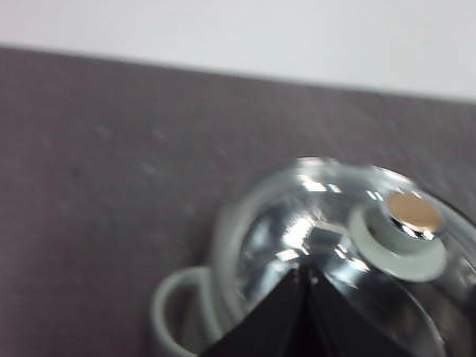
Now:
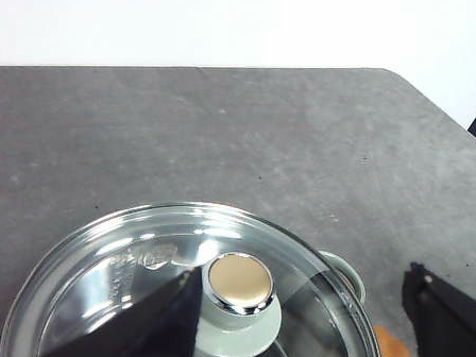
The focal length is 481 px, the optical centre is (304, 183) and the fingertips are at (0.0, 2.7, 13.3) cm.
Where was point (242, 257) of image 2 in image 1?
[419, 198]
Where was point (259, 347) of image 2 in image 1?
[419, 275]
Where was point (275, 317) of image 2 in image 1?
[437, 257]
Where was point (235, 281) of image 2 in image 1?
[409, 211]
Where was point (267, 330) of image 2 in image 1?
[427, 264]
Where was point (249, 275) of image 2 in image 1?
[422, 212]
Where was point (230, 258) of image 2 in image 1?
[406, 195]
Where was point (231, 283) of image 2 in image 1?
[405, 211]
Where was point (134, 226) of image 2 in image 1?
[319, 176]
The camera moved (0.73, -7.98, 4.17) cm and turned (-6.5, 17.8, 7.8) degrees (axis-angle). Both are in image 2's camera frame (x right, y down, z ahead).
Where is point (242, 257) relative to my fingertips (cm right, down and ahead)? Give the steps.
Match in image 1: (419, 198)
Lens distortion: small
Corrected for the turn = (419, 198) rotated by (6.5, -17.8, -7.8) degrees = (265, 138)
Disparity in y = 138 - 257 = -119 px
Pixels from centre = 138 - 183 = -45 px
Depth = (focal length × move down - pixels from centre × move ahead) / disparity = (481 × (-7.98) - (-45) × 4.17) / (-119) = (-3838.38 - (-187.65)) / (-119) = -3650.73 / (-119) = 30.7 cm
Right of the camera = (x - centre x) × depth / focal length = (242 - 304) × 30.7 / 481 = -4.0 cm
Down from the camera = (y - centre y) × depth / focal length = (257 - 183) × 30.7 / 481 = 4.7 cm
From the fingertips = (right, down, depth) - fingertips = (-4.0, 4.7, 30.7) - (0.0, 2.7, 13.3) = (-4.0, 2.0, 17.4) cm
Would the fingertips close on that exact spot? no
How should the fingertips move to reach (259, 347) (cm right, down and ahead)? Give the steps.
Match in image 1: (419, 275)
Lens distortion: small
Corrected for the turn = (419, 275) rotated by (6.5, -17.8, -7.8) degrees = (274, 212)
Disparity in y = 212 - 347 = -135 px
Pixels from centre = 212 - 183 = 29 px
Depth = (focal length × move down - pixels from centre × move ahead) / disparity = (481 × (-7.98) - 29 × 4.17) / (-135) = (-3838.38 - 120.93) / (-135) = -3959.31 / (-135) = 29.3 cm
Right of the camera = (x - centre x) × depth / focal length = (259 - 304) × 29.3 / 481 = -2.7 cm
Down from the camera = (y - centre y) × depth / focal length = (347 - 183) × 29.3 / 481 = 10.0 cm
From the fingertips = (right, down, depth) - fingertips = (-2.7, 10.0, 29.3) - (0.0, 2.7, 13.3) = (-2.7, 7.3, 16.0) cm
Would the fingertips close on that exact spot? no
